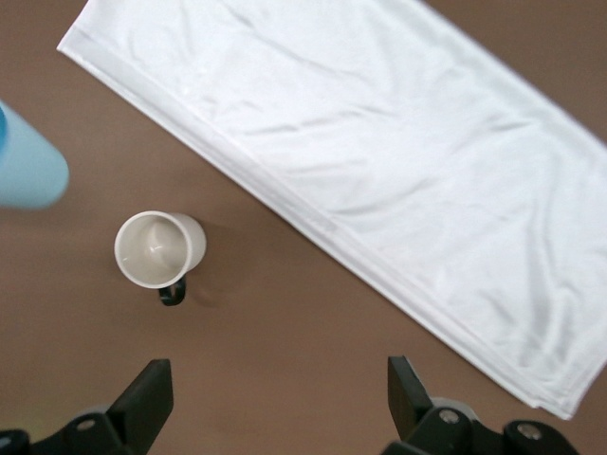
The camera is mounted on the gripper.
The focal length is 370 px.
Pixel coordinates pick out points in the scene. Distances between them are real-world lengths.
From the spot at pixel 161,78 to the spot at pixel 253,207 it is 22 cm.
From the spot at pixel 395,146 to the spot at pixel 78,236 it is 47 cm.
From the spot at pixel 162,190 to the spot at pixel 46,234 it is 18 cm.
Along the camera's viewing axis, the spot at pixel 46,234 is 53 cm out.
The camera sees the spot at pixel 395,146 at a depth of 52 cm.
